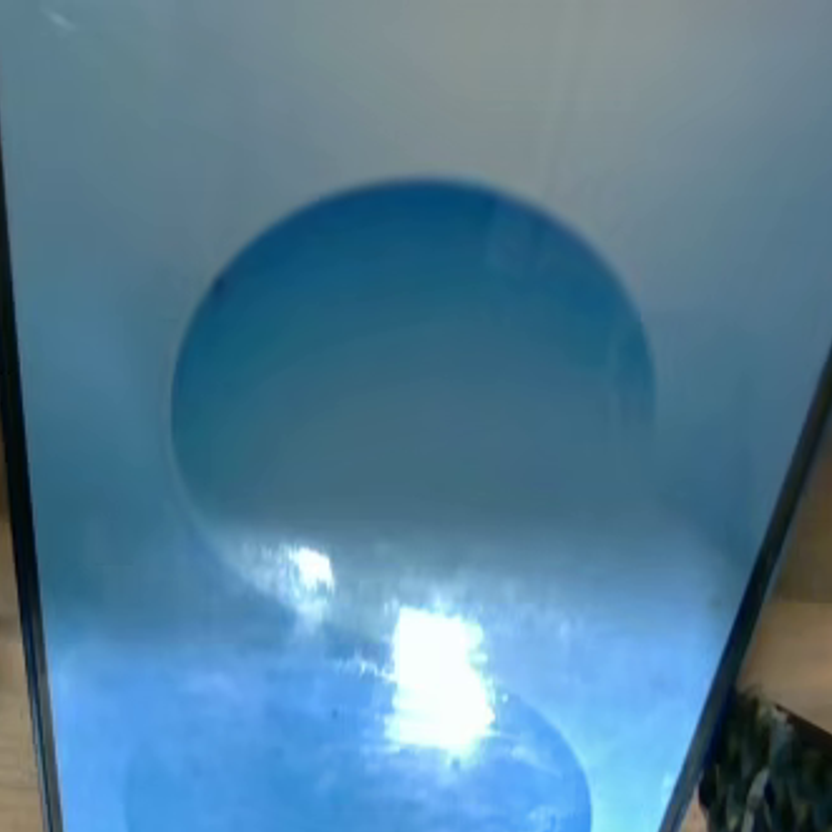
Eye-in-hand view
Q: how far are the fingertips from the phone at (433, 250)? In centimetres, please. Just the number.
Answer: 5.8
